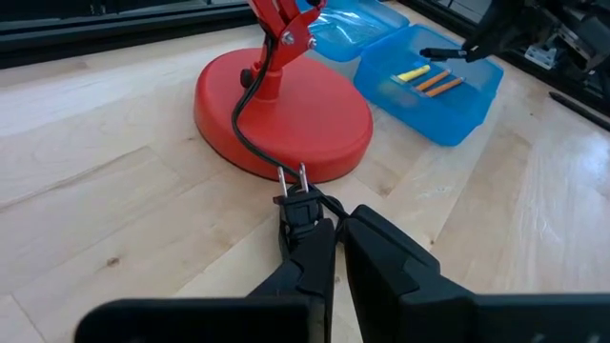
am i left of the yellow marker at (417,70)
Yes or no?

yes

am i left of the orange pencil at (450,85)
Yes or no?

yes

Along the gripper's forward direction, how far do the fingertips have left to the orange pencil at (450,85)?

0.325 m

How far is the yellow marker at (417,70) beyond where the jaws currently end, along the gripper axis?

0.329 m

